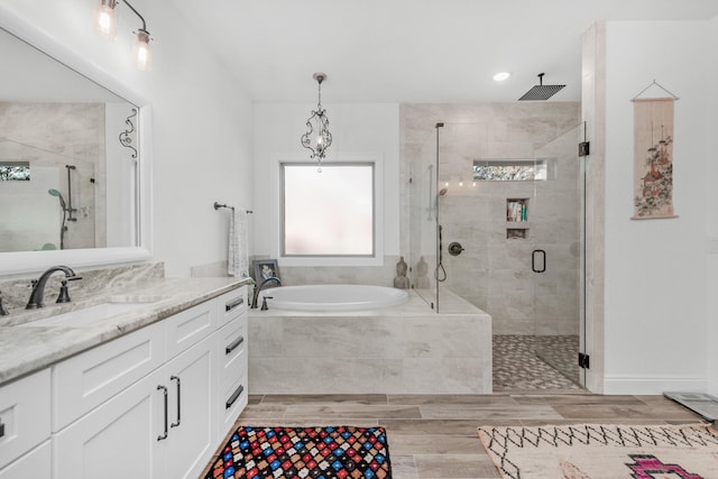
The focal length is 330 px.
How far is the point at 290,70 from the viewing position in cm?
290

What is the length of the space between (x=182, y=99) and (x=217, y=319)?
59.6 inches

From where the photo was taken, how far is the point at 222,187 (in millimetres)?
2836

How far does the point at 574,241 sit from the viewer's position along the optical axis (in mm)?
2568

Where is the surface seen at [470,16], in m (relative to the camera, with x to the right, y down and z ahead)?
(0.74, -1.48, 2.19)

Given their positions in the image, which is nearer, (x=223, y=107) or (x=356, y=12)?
(x=356, y=12)

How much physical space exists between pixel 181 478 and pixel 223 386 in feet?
1.49

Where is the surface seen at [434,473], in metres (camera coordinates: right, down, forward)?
(0.36, 1.11, 1.57)

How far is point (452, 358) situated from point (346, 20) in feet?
8.07

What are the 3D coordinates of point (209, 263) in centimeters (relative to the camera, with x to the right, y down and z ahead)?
(-116, 18, 255)

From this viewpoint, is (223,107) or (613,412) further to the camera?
(223,107)

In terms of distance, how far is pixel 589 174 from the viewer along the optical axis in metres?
2.38

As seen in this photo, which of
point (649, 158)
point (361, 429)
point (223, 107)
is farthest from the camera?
point (223, 107)

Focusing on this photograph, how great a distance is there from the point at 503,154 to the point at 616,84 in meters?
1.44

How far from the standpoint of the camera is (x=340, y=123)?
3639 millimetres

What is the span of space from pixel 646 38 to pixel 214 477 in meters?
3.72

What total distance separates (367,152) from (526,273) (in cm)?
225

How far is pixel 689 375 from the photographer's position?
2.30 meters

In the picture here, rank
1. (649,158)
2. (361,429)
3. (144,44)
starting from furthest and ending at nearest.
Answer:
(649,158) > (361,429) > (144,44)

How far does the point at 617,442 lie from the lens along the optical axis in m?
1.77

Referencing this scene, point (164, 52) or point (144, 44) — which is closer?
point (144, 44)

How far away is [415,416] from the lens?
2062 millimetres

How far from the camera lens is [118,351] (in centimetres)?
98
